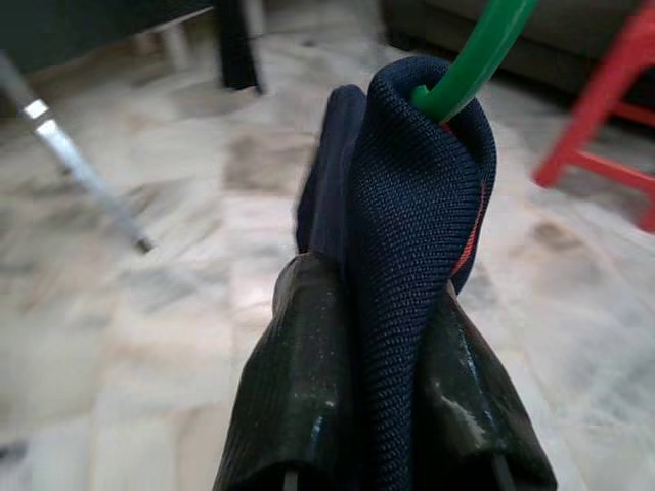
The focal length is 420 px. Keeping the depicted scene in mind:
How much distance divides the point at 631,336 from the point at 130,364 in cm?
105.4

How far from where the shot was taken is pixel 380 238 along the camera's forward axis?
0.212ft

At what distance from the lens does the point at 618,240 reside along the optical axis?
103.0 centimetres

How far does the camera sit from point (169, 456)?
2.426 feet

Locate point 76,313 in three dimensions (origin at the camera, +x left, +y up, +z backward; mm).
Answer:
(547, -148, -876)

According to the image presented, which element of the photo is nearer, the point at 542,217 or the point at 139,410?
the point at 139,410

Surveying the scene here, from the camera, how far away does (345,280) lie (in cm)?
7.4

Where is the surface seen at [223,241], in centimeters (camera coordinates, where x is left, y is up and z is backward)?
(26.2, 0.6, -100.1)

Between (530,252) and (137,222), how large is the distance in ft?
3.21

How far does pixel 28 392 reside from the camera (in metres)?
0.80

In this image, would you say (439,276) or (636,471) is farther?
(636,471)

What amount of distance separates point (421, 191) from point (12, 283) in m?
1.12

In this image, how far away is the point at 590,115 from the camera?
0.97 m

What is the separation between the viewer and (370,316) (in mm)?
61

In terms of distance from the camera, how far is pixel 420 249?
6.2 centimetres

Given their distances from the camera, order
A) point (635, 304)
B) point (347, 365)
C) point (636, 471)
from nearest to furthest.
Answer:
point (347, 365), point (636, 471), point (635, 304)

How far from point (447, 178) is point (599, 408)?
37.50 inches

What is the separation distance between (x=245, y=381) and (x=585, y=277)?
108.7cm

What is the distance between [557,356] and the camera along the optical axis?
2.785 feet

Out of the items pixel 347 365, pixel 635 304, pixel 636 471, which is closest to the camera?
pixel 347 365

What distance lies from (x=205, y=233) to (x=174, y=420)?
0.44 meters

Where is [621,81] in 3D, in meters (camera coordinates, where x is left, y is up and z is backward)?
(-0.647, 0.364, -0.909)

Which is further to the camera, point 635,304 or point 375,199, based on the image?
point 635,304
